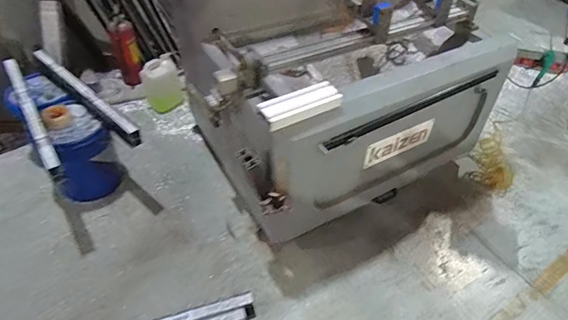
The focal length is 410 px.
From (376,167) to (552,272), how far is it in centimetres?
90.6

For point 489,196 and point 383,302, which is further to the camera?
point 489,196

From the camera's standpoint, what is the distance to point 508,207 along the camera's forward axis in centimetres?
198.1

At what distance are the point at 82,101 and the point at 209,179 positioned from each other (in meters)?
0.669

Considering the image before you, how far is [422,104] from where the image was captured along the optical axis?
61.03 inches

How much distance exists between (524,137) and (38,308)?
2.601m

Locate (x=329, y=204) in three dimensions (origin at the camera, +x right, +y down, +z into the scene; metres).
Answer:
(0.191, 0.183, 1.705)

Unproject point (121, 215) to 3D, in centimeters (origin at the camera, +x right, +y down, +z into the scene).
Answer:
(-74.0, 24.9, 199.1)

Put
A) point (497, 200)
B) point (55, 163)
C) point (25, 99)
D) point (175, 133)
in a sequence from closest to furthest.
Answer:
point (55, 163) < point (25, 99) < point (497, 200) < point (175, 133)

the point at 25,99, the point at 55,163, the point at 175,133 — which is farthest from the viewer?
the point at 175,133

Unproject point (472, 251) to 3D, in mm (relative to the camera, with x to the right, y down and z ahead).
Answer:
(843, 408, 1817)

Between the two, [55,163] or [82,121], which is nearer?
[55,163]

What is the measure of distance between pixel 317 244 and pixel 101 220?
98.9 centimetres

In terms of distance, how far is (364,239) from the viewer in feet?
6.092

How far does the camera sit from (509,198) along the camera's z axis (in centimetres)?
201.8

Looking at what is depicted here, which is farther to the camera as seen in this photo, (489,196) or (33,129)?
(489,196)

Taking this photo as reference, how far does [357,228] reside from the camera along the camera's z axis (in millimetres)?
1875

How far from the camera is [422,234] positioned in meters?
1.867

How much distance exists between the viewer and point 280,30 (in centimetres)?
183.0

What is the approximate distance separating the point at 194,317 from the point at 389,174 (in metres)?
0.949

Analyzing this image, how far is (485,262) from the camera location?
5.814 ft

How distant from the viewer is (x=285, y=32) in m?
1.825

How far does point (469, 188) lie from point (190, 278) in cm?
139.4
